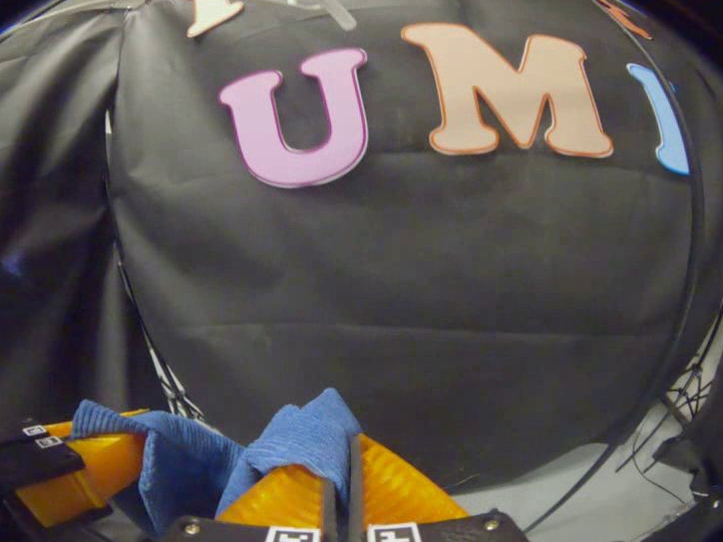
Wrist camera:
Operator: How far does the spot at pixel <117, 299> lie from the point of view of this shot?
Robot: About 55.1 cm from the camera.
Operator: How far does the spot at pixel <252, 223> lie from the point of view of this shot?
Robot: About 54.4 cm from the camera.
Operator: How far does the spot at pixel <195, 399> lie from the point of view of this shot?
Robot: About 66.2 cm from the camera.
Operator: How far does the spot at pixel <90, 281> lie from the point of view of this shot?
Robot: About 50.3 cm from the camera.
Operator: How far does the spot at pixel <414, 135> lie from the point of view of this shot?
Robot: About 46.1 cm from the camera.
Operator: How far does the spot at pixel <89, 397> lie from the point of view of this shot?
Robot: About 48.6 cm from the camera.
